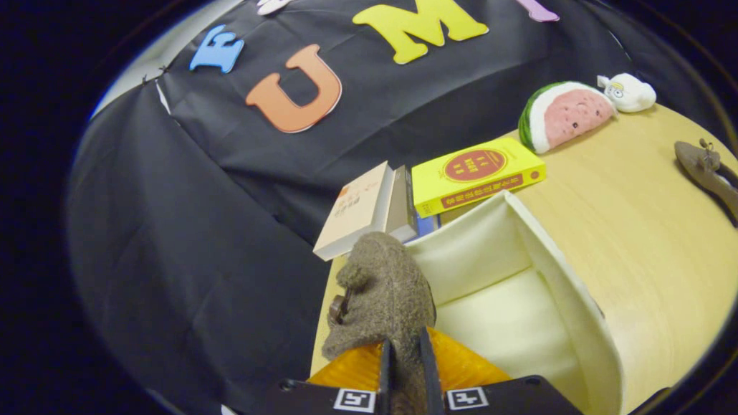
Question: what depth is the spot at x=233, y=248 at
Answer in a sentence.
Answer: From the lens, the spot at x=233, y=248 is about 0.742 m away.

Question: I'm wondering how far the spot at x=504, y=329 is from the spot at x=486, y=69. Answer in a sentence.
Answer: The distance from the spot at x=486, y=69 to the spot at x=504, y=329 is 0.799 m.

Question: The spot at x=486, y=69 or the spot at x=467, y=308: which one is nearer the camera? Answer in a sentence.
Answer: Between the spot at x=486, y=69 and the spot at x=467, y=308, the one closer to the camera is the spot at x=467, y=308.

